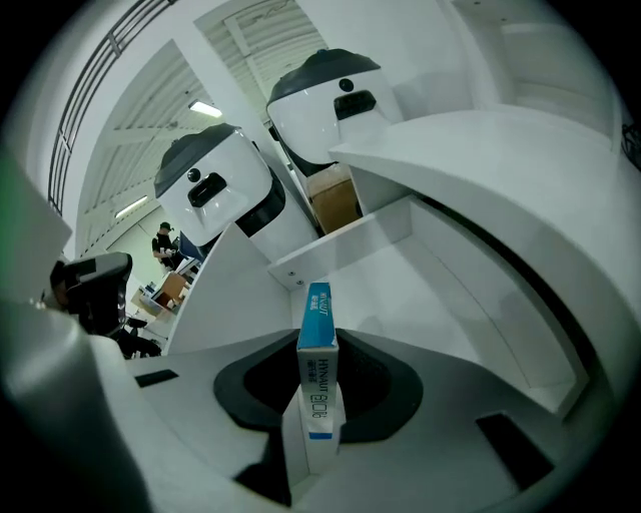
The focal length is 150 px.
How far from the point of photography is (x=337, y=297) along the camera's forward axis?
0.863 feet

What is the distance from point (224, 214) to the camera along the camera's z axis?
548mm

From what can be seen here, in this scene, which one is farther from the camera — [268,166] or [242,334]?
[268,166]

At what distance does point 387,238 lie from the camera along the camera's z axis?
10.69 inches

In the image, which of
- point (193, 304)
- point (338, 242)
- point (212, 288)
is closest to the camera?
point (193, 304)

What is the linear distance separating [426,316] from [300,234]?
660mm

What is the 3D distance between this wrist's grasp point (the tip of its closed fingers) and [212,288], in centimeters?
11.7

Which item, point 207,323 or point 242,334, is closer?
point 207,323

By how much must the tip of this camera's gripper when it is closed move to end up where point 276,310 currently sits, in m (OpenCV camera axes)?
(-0.065, 0.038, 0.136)

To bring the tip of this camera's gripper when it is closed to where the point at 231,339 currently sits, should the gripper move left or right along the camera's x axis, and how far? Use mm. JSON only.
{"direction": "left", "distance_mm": 86}

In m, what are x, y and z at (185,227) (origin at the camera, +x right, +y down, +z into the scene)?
(-0.579, -0.125, 0.522)

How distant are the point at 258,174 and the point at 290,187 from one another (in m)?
0.57

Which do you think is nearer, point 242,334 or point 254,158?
point 242,334

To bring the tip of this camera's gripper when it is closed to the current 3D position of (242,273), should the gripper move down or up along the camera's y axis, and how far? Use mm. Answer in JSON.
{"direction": "up", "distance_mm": 29}

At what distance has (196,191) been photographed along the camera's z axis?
0.46 meters

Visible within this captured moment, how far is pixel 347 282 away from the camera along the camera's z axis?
274mm

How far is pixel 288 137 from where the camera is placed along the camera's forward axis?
20.17 inches

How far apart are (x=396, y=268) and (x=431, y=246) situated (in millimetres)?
72

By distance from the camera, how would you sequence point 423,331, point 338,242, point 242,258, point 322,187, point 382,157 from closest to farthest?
point 382,157 < point 423,331 < point 242,258 < point 338,242 < point 322,187

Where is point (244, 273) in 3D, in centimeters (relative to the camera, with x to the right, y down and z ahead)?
(-11.0, 2.4, 20.8)

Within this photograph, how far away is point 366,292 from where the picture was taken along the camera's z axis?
9.58 inches

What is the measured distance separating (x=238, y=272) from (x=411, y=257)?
0.28 m

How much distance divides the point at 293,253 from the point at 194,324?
0.618ft

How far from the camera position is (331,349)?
0.08 m

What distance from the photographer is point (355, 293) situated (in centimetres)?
25.1

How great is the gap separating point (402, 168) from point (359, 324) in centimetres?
20.9

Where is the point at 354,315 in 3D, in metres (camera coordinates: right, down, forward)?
(0.055, 0.093, 0.227)
